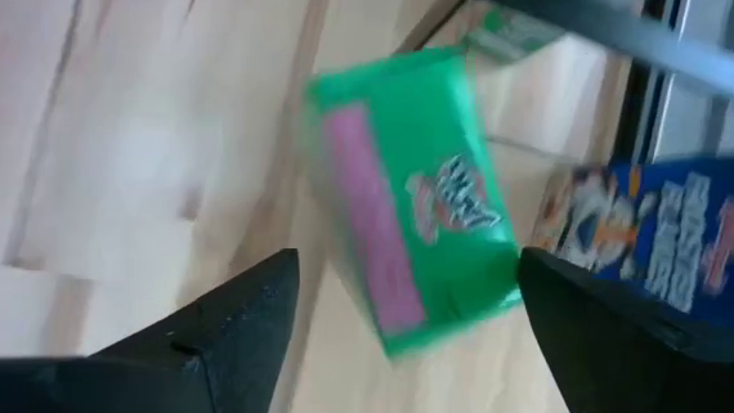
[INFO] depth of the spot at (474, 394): 24.3 centimeters
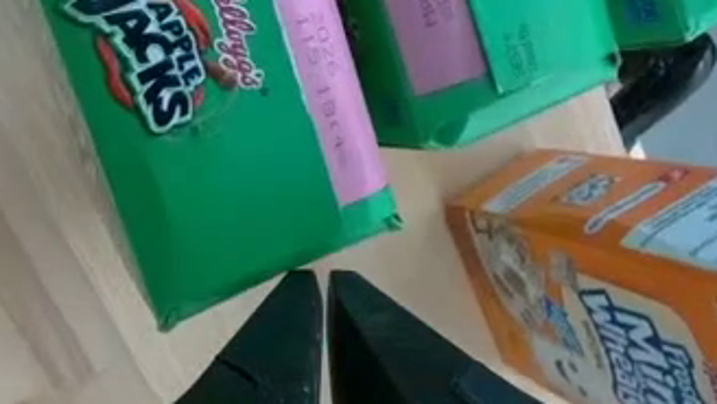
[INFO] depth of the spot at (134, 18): 8.9 centimeters
